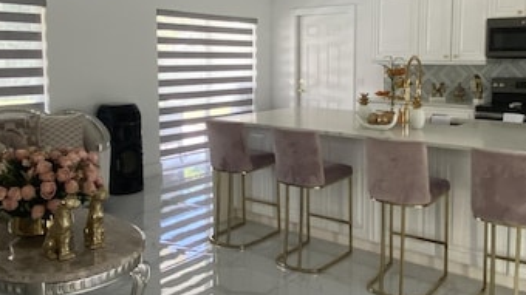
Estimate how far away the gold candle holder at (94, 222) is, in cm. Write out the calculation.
Edges: (98, 189), (96, 250)
True size ≈ 30.7 cm
Size in pixels = √((98 − 96)² + (250 − 189)²) = 61 px
Focal length ≈ 530 px
Distance = focal length × true size ÷ size in pixels = 530 × 30.7 ÷ 61 = 266.7 cm
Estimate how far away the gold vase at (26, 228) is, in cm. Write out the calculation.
Edges: (9, 226), (47, 228)
True size ≈ 19.8 cm
Size in pixels = √((47 − 9)² + (228 − 226)²) = 38 px
Distance = focal length × true size ÷ size in pixels = 530 × 19.8 ÷ 38 = 276.2 cm
